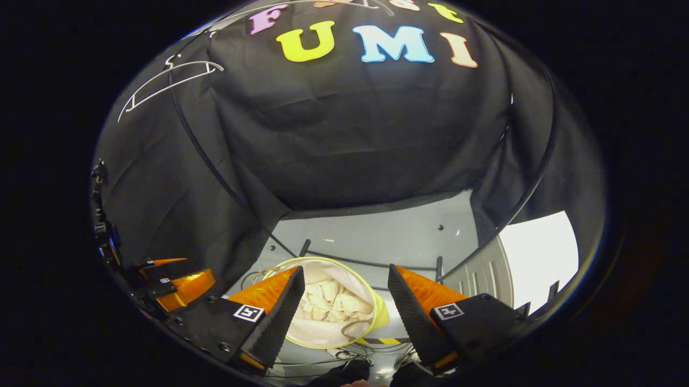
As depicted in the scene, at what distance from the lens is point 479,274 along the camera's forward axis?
0.352 metres

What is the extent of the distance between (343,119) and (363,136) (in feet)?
0.435

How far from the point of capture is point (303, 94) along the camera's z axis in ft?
1.920

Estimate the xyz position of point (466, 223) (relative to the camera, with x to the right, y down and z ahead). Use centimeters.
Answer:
(80.2, 19.2, 92.3)

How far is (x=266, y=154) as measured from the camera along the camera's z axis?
2.694ft

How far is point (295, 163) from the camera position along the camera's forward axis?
871 millimetres

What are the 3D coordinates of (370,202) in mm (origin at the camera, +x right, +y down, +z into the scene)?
(161, 38, 1134)

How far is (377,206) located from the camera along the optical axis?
1142mm

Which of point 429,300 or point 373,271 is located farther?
point 373,271

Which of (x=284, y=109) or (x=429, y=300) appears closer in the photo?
(x=429, y=300)

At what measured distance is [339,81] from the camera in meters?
0.548

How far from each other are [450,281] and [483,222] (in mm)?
615

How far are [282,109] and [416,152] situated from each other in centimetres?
70.7

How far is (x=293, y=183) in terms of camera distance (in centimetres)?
98.5

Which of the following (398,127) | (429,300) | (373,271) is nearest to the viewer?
(429,300)

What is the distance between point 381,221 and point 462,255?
0.583m

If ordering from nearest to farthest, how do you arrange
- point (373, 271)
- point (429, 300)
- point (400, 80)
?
point (429, 300), point (400, 80), point (373, 271)

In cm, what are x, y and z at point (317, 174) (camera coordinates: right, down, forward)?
(-15.7, -14.6, 92.9)

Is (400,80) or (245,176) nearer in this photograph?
(400,80)

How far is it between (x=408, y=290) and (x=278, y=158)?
2.956 ft

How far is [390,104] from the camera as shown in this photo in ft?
2.049

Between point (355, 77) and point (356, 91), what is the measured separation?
0.074m

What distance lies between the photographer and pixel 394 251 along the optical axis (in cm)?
93.3
